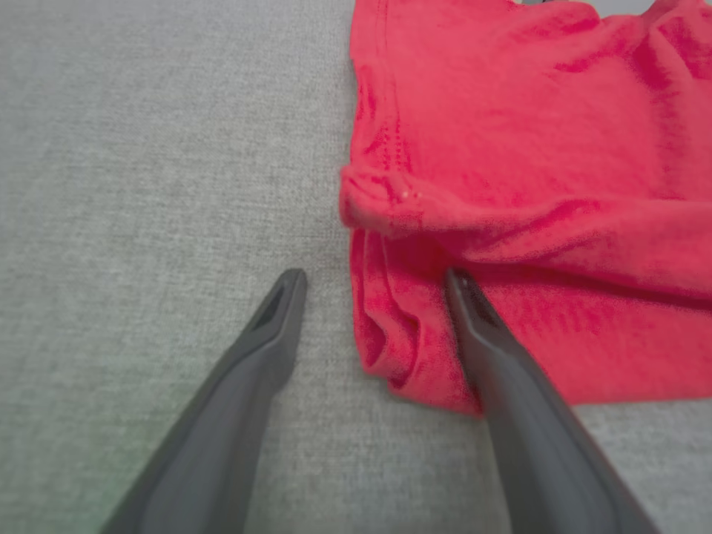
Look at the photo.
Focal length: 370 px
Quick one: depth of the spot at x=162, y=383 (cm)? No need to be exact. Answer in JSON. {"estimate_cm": 9}
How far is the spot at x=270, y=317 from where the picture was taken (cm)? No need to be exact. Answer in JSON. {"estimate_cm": 9}
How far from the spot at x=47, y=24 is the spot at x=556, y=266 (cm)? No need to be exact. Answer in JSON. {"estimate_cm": 25}
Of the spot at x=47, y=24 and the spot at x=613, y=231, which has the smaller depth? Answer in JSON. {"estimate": "spot at x=613, y=231"}
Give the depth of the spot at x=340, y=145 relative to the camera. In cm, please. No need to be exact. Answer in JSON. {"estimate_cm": 13}
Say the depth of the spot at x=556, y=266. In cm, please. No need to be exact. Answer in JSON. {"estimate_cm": 9}
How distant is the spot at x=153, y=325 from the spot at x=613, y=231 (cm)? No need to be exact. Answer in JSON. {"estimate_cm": 12}
